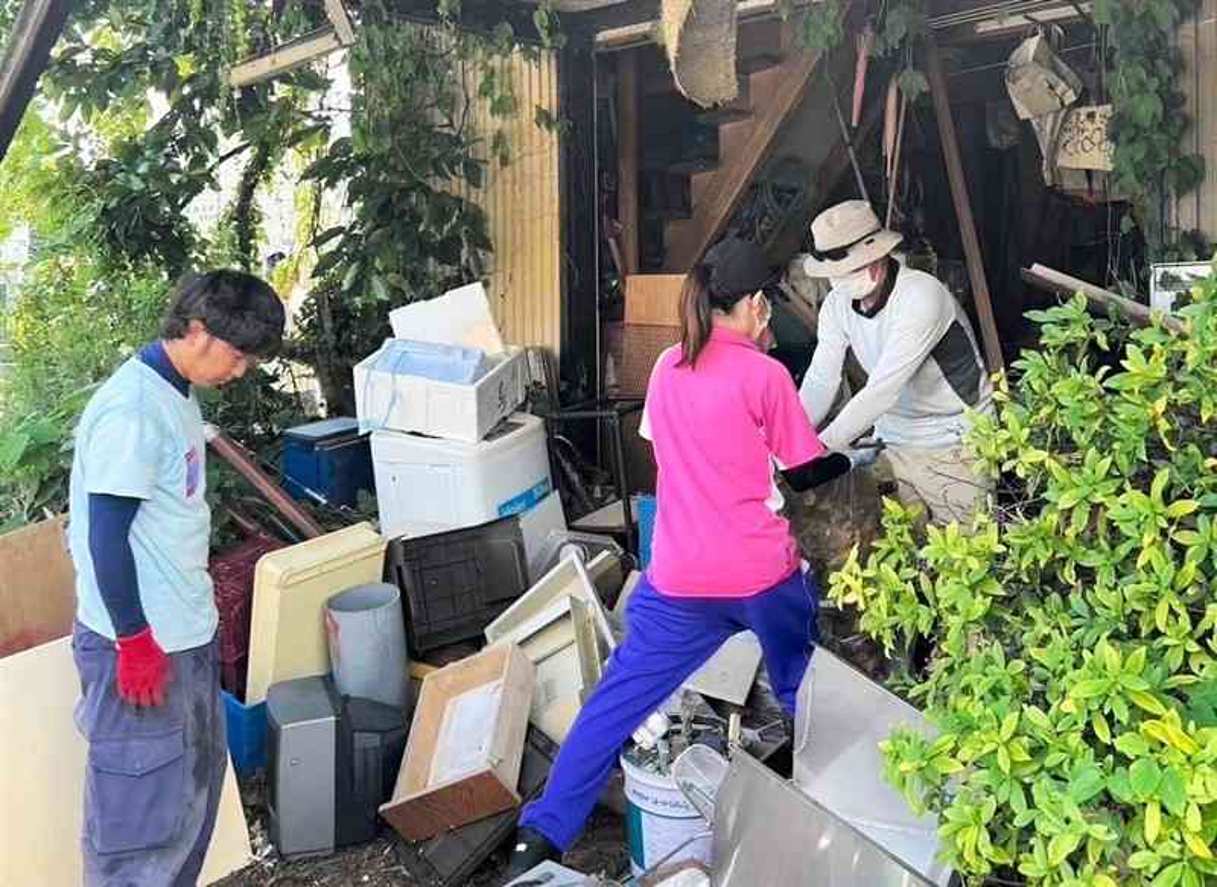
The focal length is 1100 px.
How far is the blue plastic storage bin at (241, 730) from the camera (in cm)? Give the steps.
Edge pixels: (231, 693), (241, 780)
Real span ≈ 33.4 cm
Apparent span = √((241 − 231)² + (780 − 693)²) = 88 px
Depth = focal length × real span / apparent span = 1100 × 33.4 / 88 = 417.5 cm
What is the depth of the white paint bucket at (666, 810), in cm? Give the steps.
Edge pixels: (634, 762), (634, 876)
Real span ≈ 32.9 cm
Apparent span = 876 − 762 = 114 px
Depth = focal length × real span / apparent span = 1100 × 32.9 / 114 = 317.5 cm
